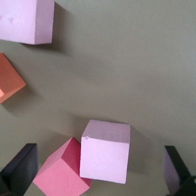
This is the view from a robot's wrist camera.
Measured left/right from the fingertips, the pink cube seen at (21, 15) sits 4.0 inches to the left.
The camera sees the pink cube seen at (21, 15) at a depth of 10.1 inches.
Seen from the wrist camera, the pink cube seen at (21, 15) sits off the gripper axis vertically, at 5.0 inches up.
